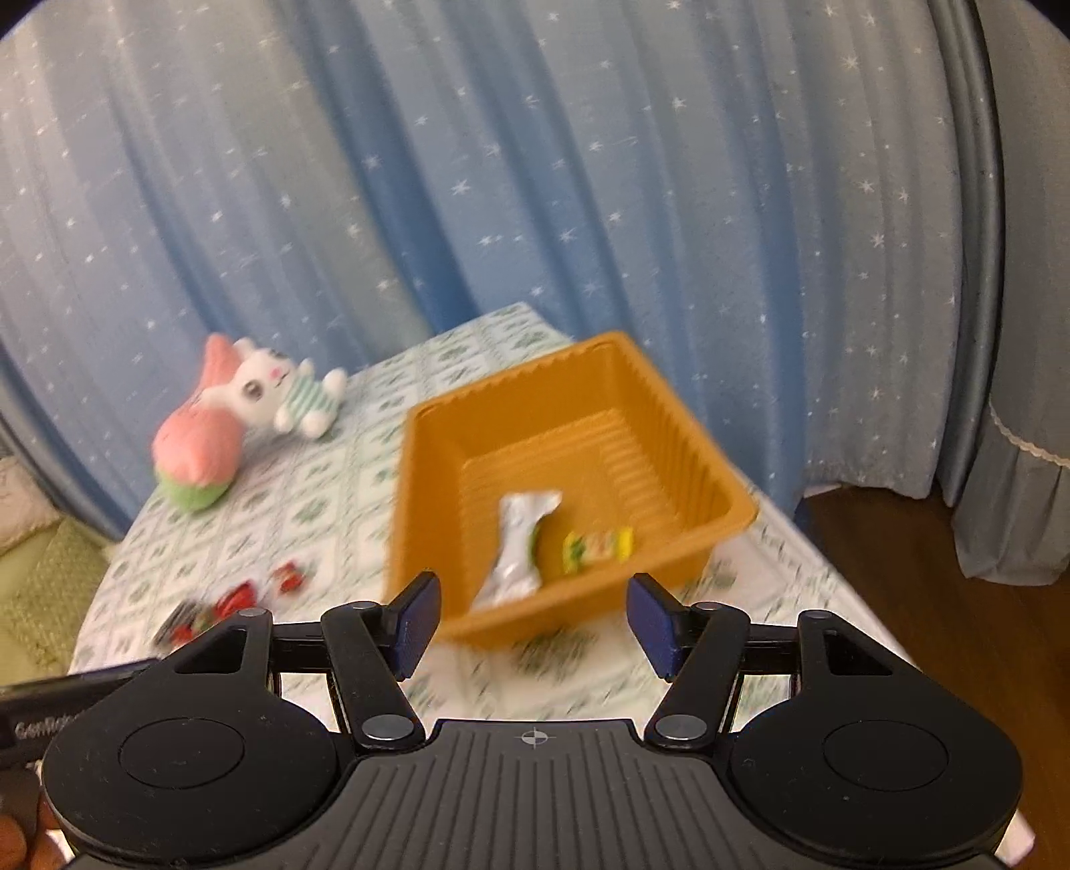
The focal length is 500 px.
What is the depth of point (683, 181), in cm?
69.3
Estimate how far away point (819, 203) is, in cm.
75.2
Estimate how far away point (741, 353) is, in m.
0.856
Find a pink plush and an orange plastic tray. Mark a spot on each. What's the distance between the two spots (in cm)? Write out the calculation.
Pink plush: at (198, 442), depth ≈ 54.4 cm
Orange plastic tray: at (585, 421), depth ≈ 46.3 cm
Difference in the image plane ≈ 48.0 cm
Depth difference = 54.4 − 46.3 = 8.1 cm
Distance = √(difference in the image plane² + depth difference²) = √(48.0² + 8.1²) = 48.7 cm
